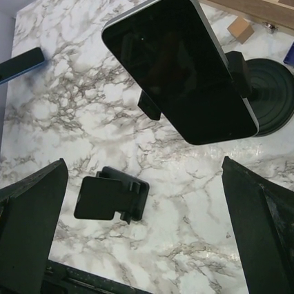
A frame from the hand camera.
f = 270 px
[request] Sideways adjustment for the phone @ column 181, row 67? Give it in inches.
[reply] right: 1.0 inches
[request] How far to go forward till I'm level with the phone @ column 181, row 67? Give it in inches.
[reply] 3.0 inches
